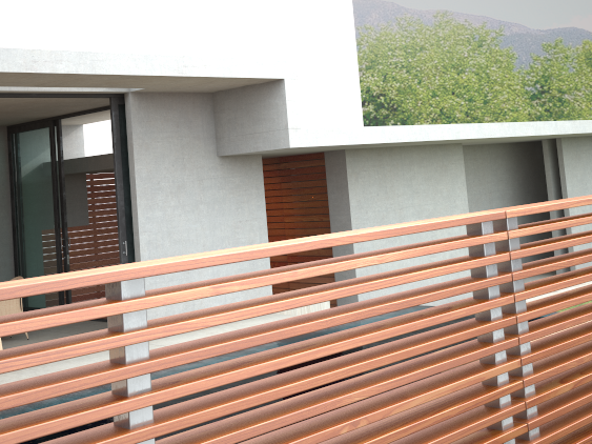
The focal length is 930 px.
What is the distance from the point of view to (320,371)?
10.3 feet

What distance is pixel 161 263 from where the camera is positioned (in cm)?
264

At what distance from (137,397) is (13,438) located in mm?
366

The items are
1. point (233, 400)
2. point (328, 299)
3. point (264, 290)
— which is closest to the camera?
point (233, 400)

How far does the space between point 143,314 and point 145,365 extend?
14cm

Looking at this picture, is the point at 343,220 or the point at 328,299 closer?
the point at 328,299

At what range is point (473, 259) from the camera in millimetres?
3746

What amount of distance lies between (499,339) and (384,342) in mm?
7184

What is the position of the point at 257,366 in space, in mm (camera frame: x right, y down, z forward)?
(-117, 429, 2890)

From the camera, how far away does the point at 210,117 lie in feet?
43.4

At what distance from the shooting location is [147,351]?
2650 mm

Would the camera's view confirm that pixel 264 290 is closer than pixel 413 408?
No

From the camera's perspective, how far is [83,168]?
622 inches

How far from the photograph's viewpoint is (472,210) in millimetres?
20251

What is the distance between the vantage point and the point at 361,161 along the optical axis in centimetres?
1550

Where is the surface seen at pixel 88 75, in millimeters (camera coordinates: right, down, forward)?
(-2301, -1618, 10189)

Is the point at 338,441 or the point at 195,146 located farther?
the point at 195,146

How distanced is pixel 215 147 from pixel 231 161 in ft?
1.19

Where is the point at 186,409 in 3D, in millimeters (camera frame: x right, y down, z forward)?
(-314, 532, 2776)

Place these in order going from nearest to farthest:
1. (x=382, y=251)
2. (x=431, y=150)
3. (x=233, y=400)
(x=233, y=400) → (x=382, y=251) → (x=431, y=150)

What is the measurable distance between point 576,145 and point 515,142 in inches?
58.7

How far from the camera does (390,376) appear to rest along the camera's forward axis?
133 inches

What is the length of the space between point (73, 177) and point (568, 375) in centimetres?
1396
